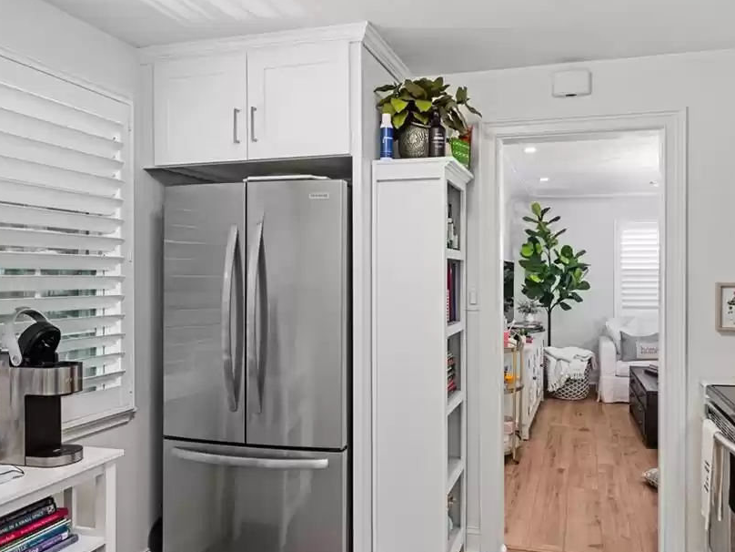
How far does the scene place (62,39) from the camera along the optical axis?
8.55ft

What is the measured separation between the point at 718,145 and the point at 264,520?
264 centimetres

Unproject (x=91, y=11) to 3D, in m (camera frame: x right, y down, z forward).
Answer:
(-1.07, -1.04, 2.60)

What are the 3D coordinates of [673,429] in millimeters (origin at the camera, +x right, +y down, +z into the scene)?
(1465, 731, 2840)

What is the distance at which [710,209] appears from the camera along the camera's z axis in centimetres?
281

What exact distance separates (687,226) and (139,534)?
9.61ft

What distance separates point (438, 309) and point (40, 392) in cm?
147

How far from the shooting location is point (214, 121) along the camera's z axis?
2.88 m

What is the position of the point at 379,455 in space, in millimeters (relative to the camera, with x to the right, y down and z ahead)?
(67, 795, 2756)

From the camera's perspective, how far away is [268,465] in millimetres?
2638

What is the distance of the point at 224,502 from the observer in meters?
2.71

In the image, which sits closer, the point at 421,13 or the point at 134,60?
the point at 421,13

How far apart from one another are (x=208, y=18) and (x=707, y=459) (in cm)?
271

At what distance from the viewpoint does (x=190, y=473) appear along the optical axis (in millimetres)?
2788

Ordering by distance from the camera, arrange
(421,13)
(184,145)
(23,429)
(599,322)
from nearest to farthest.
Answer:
1. (23,429)
2. (421,13)
3. (184,145)
4. (599,322)

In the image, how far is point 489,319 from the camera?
317cm

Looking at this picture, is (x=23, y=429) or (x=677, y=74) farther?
(x=677, y=74)

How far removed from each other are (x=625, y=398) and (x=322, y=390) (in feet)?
17.3

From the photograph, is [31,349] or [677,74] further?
[677,74]

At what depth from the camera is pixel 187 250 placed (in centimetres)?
281

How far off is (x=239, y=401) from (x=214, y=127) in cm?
122

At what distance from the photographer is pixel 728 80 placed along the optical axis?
2.78m

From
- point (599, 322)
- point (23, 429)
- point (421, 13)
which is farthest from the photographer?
point (599, 322)
